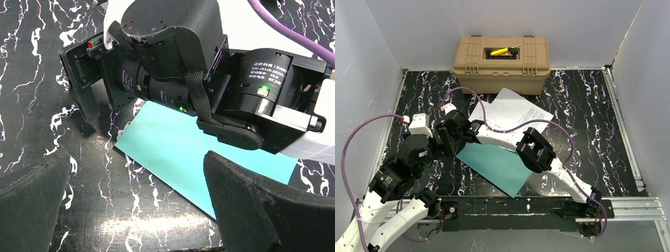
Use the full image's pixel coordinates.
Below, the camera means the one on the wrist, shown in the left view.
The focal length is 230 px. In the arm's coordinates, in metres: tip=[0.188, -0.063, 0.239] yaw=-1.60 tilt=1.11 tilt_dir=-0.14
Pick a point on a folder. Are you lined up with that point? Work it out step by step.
Folder: pixel (183, 152)
Going straight down, the gripper lands at: (106, 170)
Error right in the image: about 0.133 m
Error up in the image: about 0.032 m
Image right, in the arm's axes = (cos(yaw), sin(yaw)) = (cos(-1.60), sin(-1.60)) = (-0.029, -1.000)
Image up, in the arm's axes = (-sin(yaw), cos(yaw)) = (1.000, -0.029)
Move = error right * image right + error up * image up = 0.133 * (-0.029, -1.000) + 0.032 * (1.000, -0.029) = (0.028, -0.134) m
Goal = tip + move = (0.188, -0.063) + (0.028, -0.134) = (0.216, -0.197) m
Distance to move = sqrt(0.028^2 + (-0.134)^2) = 0.137 m
Lined up (within 0.02 m)? 0.137 >= 0.02, so no
